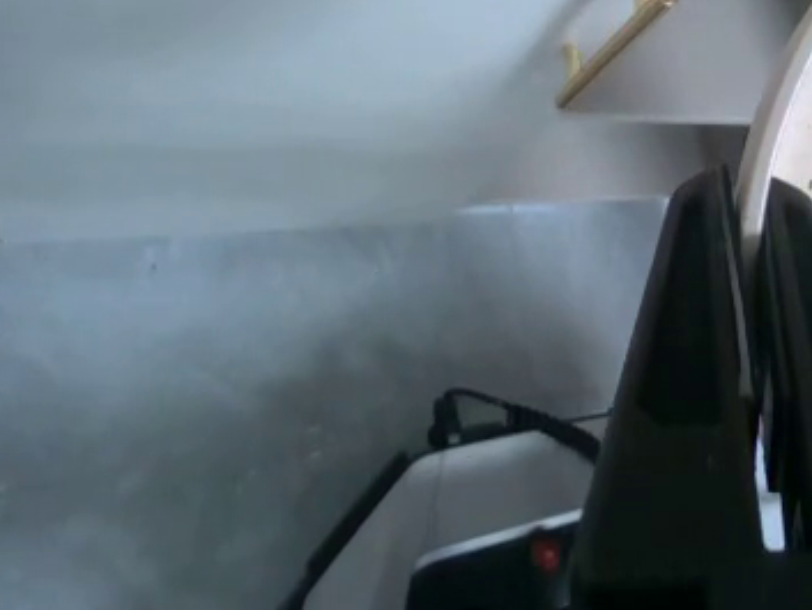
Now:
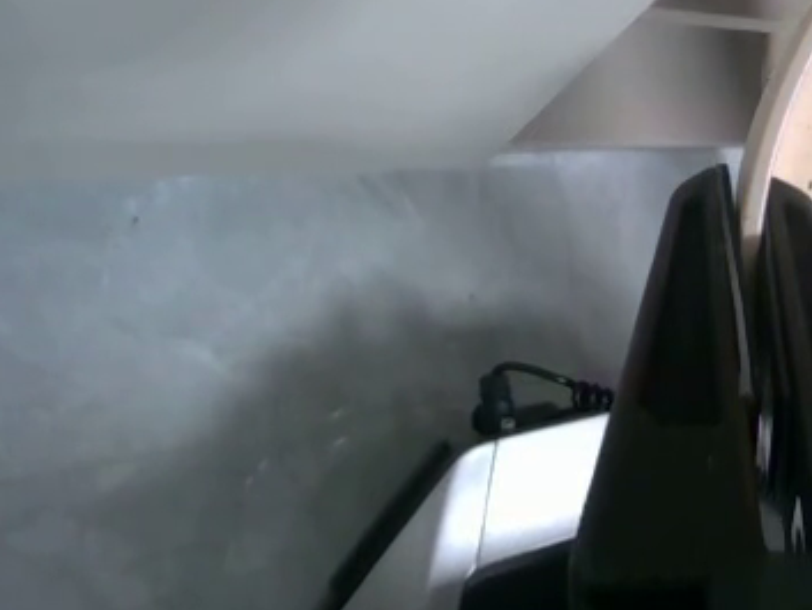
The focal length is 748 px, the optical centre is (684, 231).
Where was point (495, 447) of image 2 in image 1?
[441, 457]
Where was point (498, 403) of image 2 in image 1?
[447, 422]
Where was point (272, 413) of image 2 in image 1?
[263, 428]
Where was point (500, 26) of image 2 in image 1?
[437, 139]
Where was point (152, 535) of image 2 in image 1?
[160, 529]
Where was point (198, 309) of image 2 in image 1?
[203, 341]
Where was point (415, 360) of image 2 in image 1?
[386, 384]
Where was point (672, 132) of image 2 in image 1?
[615, 188]
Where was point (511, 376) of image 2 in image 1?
[459, 399]
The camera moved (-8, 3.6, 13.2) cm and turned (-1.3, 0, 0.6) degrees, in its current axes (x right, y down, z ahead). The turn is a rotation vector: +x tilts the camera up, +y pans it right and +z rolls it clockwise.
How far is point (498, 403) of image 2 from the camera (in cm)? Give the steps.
Match in image 1: (447, 422)
Lens distortion: small
With the camera's turn undone = (447, 422) rotated by (1.3, 0, -0.6) degrees = (450, 406)
Shift in x = 450 - 498 = -48 px
Pixels from centre = 450 - 684 = -234 px
Depth = (focal length * move right - pixels from centre * move ahead) / shift = (748 * (-8) - (-234) * 13.2) / (-48) = (-5984 - (-3088.8)) / (-48) = -2895.2 / (-48) = 60.3 cm
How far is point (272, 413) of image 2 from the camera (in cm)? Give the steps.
Match in image 1: (263, 428)
Lens distortion: small
With the camera's turn undone = (263, 428) rotated by (1.3, 0, -0.6) degrees = (267, 414)
Shift in x = 267 - 272 = -5 px, too small to triangulate
Estimated depth ≈ 67.7 cm
